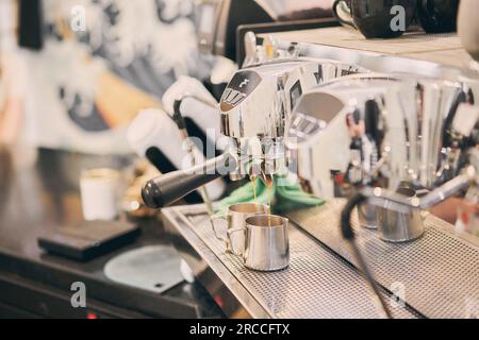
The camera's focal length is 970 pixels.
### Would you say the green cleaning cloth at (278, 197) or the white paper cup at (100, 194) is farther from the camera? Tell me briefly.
The white paper cup is the more distant one.

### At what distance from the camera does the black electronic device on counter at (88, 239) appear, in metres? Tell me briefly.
I'd say 1.72m.

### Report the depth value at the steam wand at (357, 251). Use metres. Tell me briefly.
It's 1.08m away.

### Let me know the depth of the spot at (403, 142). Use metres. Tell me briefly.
I'd say 1.04m.

